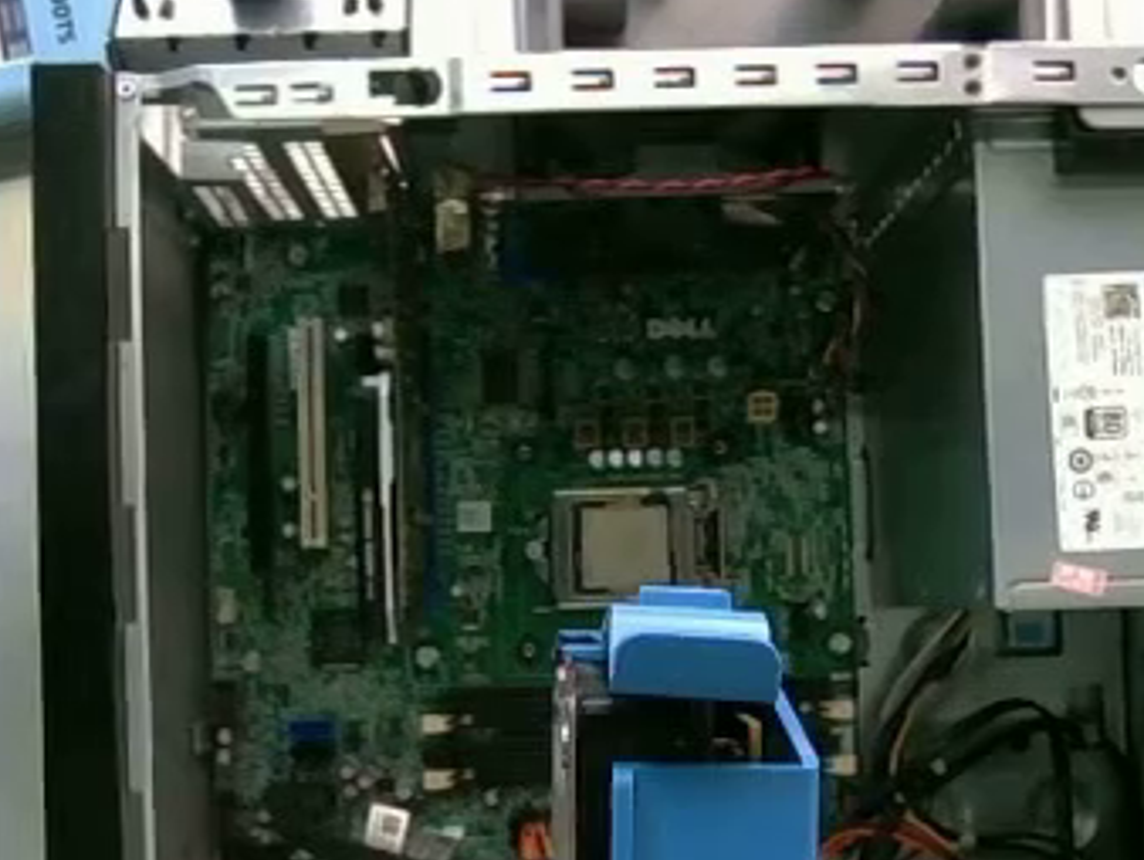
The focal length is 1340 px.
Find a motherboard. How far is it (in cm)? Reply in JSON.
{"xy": [499, 418], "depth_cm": 51.1}
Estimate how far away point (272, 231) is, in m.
0.510
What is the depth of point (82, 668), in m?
0.350
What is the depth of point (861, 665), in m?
0.516
